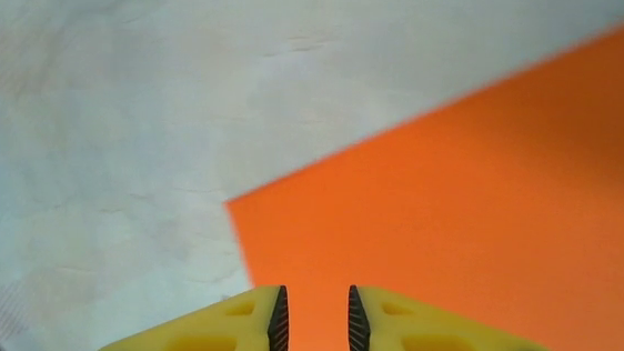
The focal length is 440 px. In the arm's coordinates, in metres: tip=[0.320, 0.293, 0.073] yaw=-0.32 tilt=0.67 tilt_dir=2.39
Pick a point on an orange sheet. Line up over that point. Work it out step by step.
Orange sheet: pixel (512, 208)
Where the gripper would land: (432, 216)
Offset right in the image: about 0.025 m
Offset up in the image: about 0.008 m
Image right, in the arm's axes = (cos(yaw), sin(yaw)) = (cos(-0.32), sin(-0.32)) = (0.949, -0.315)
Image up, in the arm's axes = (-sin(yaw), cos(yaw)) = (0.315, 0.949)
Move = offset right * image right + offset up * image up = 0.025 * (0.949, -0.315) + 0.008 * (0.315, 0.949) = (0.026, 0.000) m
Target = tip + move = (0.320, 0.293) + (0.026, 0.000) = (0.346, 0.293) m
Length of the move = sqrt(0.026^2 + 0.000^2) = 0.026 m
Lined up before moving (within 0.02 m)? 0.026 >= 0.02, so no
